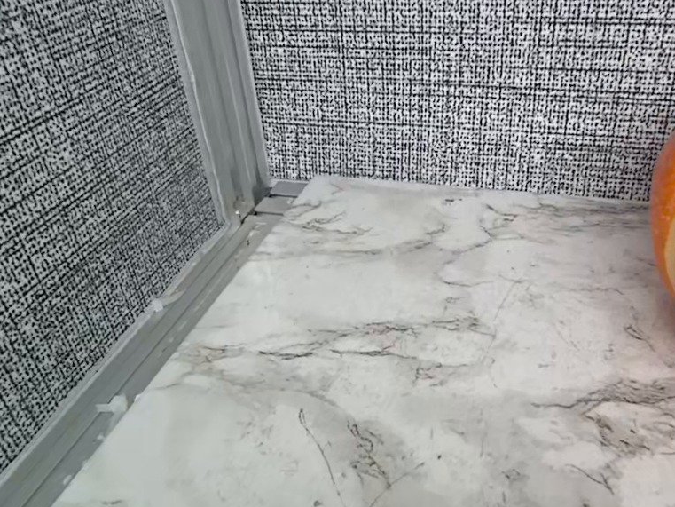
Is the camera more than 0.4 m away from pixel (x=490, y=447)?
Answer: No.
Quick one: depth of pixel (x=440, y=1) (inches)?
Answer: The range from the camera to pixel (x=440, y=1) is 16.8 in.
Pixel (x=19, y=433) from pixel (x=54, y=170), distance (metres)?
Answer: The estimated distance from pixel (x=54, y=170) to pixel (x=19, y=433) is 0.139 m.
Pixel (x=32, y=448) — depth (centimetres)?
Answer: The z-distance from the camera to pixel (x=32, y=448) is 31.2 cm.
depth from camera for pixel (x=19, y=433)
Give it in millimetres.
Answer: The range from the camera to pixel (x=19, y=433) is 342 mm.
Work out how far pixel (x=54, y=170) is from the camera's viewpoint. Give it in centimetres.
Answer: The depth of pixel (x=54, y=170) is 35.8 cm.
